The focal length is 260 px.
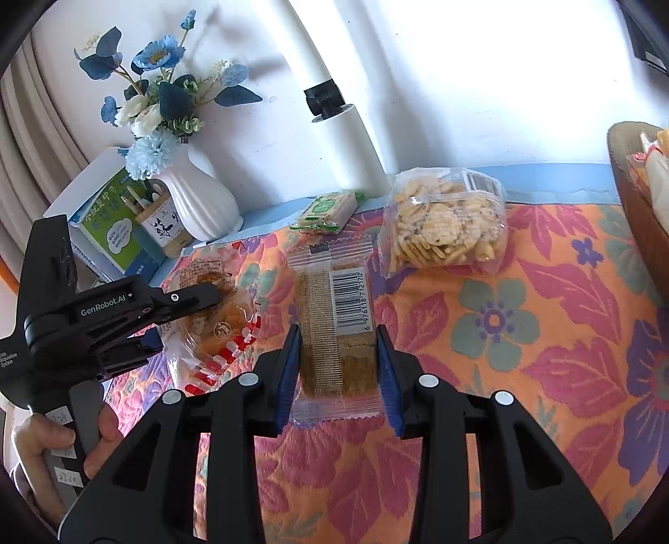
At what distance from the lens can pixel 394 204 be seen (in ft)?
0.553

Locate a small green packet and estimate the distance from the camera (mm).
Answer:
(326, 211), 229 mm

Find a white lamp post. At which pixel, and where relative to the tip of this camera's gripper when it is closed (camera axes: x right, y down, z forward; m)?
(356, 147), offset (0.017, -0.149, 0.087)

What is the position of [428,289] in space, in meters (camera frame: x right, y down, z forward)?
(0.063, 0.012, 0.168)

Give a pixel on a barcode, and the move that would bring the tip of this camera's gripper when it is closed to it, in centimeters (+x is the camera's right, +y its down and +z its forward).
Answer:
[350,300], offset (0.5, -2.4, -1.5)

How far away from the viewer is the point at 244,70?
229mm

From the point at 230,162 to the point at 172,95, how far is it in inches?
6.08

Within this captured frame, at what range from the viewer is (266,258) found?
0.907 feet

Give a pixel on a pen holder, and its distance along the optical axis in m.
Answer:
(163,224), 0.426 m

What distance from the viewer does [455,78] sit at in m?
0.187

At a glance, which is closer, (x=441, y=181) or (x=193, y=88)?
(x=441, y=181)

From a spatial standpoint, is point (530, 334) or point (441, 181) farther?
point (441, 181)

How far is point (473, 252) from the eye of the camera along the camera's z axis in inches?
5.59

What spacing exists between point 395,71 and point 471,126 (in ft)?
0.328

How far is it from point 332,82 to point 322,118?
0.118ft

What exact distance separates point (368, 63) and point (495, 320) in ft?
0.858

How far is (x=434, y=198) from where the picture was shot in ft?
0.499

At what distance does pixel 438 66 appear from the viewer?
184 mm

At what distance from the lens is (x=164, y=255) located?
49.7cm

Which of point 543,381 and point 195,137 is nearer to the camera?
point 543,381

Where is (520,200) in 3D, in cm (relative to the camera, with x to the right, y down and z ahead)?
(16.0, -6.2, 17.8)
